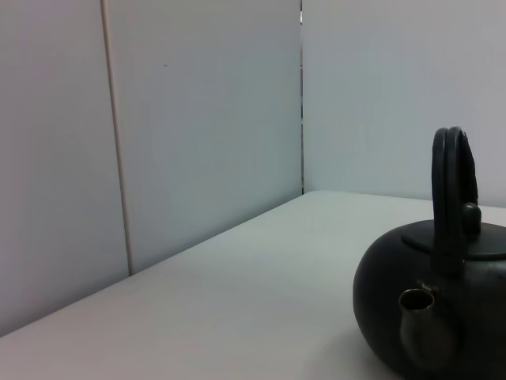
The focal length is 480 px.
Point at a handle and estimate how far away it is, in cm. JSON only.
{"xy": [454, 176], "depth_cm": 26.7}
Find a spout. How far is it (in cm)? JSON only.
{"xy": [428, 336], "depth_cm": 23.8}
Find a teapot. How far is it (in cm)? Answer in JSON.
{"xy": [431, 317], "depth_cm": 22.3}
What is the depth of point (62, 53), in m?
0.413
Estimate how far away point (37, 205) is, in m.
0.409
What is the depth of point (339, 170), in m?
0.801
